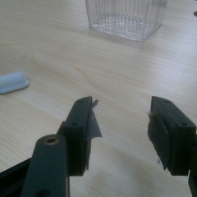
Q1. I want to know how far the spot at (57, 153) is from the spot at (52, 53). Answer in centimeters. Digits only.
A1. 20.7

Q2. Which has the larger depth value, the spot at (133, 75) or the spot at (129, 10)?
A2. spot at (129, 10)

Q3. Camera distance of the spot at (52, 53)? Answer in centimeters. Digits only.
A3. 24.5

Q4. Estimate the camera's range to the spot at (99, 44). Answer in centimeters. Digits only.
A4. 25.5

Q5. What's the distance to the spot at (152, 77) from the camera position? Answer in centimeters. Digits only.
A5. 19.7

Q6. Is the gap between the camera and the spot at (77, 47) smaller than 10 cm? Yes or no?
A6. No.

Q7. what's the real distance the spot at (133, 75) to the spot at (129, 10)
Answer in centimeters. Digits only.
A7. 9.7

